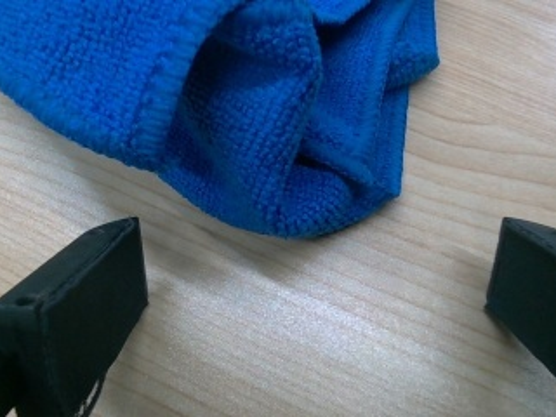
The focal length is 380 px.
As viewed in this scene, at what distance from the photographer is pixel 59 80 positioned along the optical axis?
79 millimetres

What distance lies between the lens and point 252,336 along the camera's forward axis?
0.10m

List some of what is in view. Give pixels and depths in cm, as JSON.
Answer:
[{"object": "cloth", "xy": [245, 105], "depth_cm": 8.0}]

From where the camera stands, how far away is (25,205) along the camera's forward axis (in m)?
0.11

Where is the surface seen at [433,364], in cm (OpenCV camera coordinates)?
(3.8, 3.8, 9.1)

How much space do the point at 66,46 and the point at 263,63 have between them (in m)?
0.04

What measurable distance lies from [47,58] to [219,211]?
51 mm

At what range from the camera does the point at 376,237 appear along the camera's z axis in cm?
10.7

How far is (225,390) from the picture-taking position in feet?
0.30

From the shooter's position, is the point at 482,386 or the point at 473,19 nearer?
the point at 482,386

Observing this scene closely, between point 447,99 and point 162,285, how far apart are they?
11.0 centimetres

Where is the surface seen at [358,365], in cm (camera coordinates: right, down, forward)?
(2.0, 3.8, 9.2)

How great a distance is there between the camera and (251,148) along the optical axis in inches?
3.20

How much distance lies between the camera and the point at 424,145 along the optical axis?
0.396 feet

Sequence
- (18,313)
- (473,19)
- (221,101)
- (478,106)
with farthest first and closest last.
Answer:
(473,19) > (478,106) > (221,101) > (18,313)

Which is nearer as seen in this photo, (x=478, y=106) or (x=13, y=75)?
(x=13, y=75)

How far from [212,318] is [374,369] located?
42 mm

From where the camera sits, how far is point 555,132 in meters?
0.12
